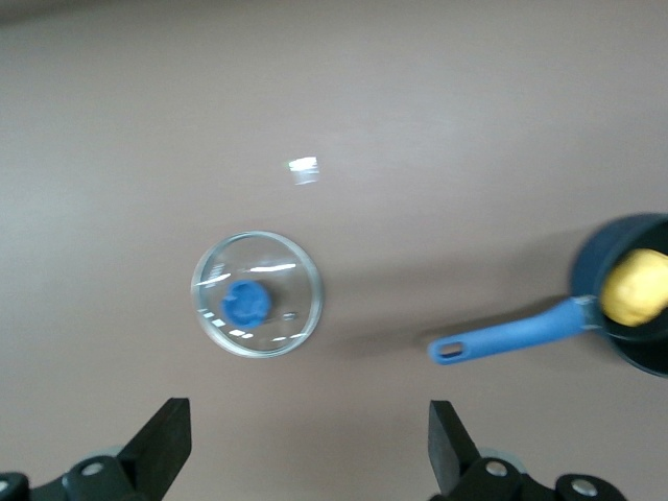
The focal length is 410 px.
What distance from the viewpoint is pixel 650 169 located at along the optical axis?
458 mm

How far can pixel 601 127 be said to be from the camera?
1.505 feet

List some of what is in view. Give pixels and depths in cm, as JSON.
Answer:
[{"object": "pot", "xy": [587, 266], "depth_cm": 44.4}, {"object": "lid", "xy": [258, 295], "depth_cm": 48.9}, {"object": "potato", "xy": [636, 289], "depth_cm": 43.0}]

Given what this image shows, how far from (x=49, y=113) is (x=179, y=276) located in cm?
28.2

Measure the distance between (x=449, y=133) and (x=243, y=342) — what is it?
1.246 feet

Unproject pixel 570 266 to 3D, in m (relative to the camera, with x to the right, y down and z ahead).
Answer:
(0.280, 0.014, 0.483)

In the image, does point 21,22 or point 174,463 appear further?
point 21,22

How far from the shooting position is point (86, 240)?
0.564 m

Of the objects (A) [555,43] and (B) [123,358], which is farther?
(B) [123,358]

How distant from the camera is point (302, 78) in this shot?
19.49 inches

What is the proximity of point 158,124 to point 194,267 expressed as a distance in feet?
0.635

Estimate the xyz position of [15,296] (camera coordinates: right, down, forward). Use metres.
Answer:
(-0.476, 0.062, 0.592)

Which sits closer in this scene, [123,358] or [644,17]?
[644,17]

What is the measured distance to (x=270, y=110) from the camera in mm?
505

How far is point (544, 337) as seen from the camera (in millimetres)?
412

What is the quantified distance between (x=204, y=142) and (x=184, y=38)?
0.430 feet

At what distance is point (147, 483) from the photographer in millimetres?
117

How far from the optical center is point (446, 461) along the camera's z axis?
12.5 cm
